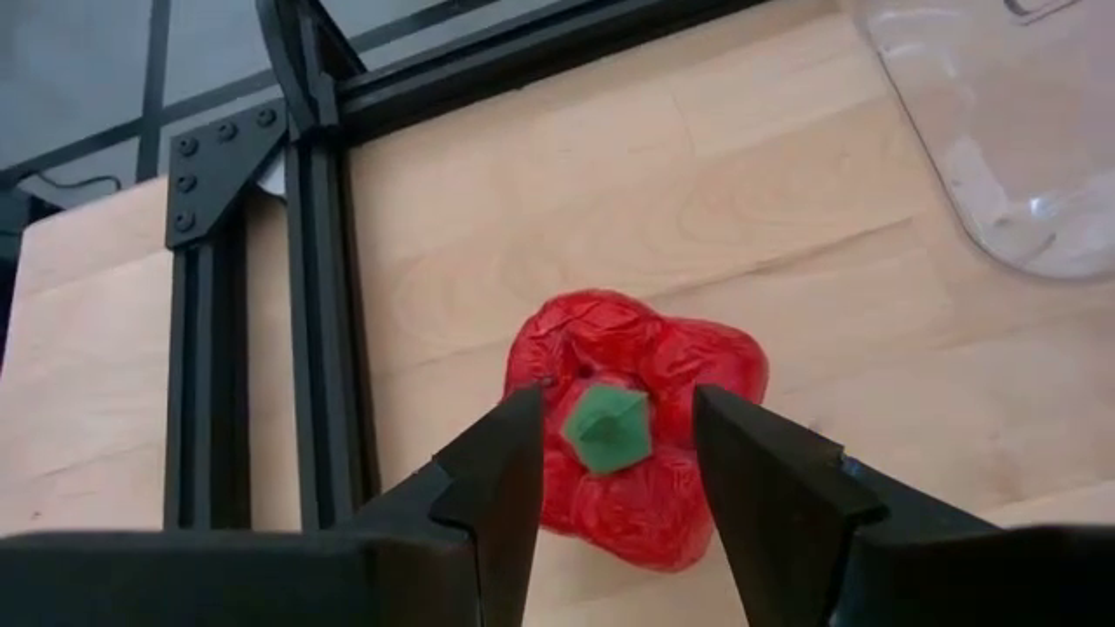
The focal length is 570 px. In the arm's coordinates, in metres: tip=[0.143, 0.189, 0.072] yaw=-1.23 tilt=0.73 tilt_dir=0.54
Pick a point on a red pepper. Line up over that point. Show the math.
Red pepper: at (621, 434)
Where the gripper would land: (621, 431)
Error right in the picture ≈ 0.000 m
Error up in the picture ≈ 0.000 m
Picture right, in the arm's axes = (cos(yaw), sin(yaw)) = (cos(-1.23), sin(-1.23)) = (0.334, -0.942)
Picture up, in the arm's axes = (-sin(yaw), cos(yaw)) = (0.942, 0.334)
Move = error right * picture right + error up * picture up = 0.000 * (0.334, -0.942) + 0.000 * (0.942, 0.334) = (0.000, 0.000) m
Goal = tip + move = (0.143, 0.189) + (0.000, 0.000) = (0.143, 0.189) m
Length of the move = sqrt(0.000^2 + 0.000^2) = 0.000 m
Already lined up (within 0.02 m)? 0.000 < 0.02, so yes
